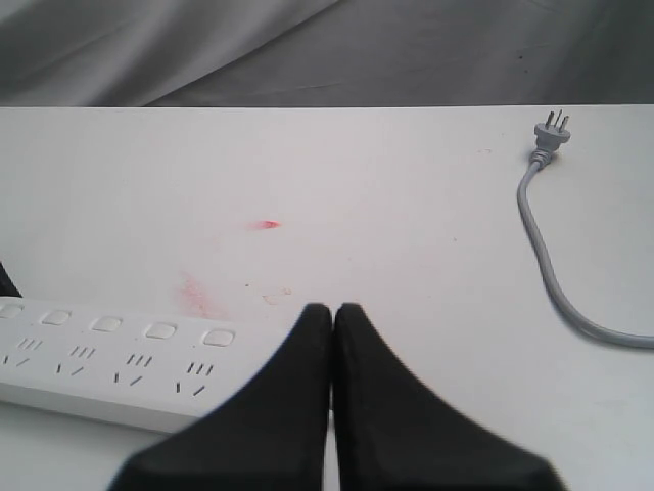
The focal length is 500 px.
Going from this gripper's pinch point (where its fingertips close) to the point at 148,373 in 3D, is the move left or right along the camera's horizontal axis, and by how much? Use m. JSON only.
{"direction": "left", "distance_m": 0.110}

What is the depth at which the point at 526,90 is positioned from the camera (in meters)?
1.145

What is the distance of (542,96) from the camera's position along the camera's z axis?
3.752 ft

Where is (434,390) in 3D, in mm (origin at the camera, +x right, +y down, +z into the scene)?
(65, 99, 302)

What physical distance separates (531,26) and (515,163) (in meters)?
0.702

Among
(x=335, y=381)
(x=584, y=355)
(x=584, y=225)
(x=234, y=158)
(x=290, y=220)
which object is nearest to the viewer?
(x=335, y=381)

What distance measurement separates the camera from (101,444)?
297 mm

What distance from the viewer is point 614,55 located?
106.2 centimetres

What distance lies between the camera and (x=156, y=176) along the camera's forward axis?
580mm

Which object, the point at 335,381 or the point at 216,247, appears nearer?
the point at 335,381

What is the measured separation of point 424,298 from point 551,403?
0.356ft

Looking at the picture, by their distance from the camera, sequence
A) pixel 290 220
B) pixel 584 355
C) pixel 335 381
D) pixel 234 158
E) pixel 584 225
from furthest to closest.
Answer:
pixel 234 158 > pixel 290 220 > pixel 584 225 > pixel 584 355 > pixel 335 381

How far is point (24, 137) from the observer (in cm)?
72.7

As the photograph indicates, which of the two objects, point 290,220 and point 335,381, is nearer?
point 335,381

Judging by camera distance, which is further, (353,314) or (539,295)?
(539,295)

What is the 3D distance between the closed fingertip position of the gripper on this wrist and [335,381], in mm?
17

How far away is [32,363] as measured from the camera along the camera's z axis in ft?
1.058

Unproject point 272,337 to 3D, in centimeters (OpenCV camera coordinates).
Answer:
(-3.5, 7.3, 32.7)

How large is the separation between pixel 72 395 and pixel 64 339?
2.08 inches

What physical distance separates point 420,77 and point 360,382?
1182 millimetres

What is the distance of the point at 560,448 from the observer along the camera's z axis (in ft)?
0.868

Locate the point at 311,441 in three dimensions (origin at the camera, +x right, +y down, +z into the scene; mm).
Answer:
(-2, 26, 61)

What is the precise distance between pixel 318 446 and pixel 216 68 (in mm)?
1322

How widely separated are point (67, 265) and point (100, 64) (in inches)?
41.76

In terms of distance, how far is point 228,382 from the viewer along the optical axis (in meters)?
0.299

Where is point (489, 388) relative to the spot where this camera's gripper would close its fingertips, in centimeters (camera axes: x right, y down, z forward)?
(9.5, 6.3, 17.9)

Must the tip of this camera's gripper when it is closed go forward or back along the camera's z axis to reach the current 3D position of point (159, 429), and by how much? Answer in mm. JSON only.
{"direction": "forward", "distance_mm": 174}
